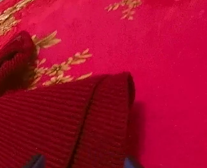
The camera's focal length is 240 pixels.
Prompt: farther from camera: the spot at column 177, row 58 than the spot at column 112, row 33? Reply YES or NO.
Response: NO.

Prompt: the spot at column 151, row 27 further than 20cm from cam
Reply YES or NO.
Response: YES.

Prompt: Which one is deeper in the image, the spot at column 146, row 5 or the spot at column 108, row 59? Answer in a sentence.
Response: Of the two, the spot at column 108, row 59 and the spot at column 146, row 5, the farther is the spot at column 146, row 5.

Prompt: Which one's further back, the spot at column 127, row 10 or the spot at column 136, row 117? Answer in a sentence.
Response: Measured from the camera, the farther of the spot at column 127, row 10 and the spot at column 136, row 117 is the spot at column 127, row 10.

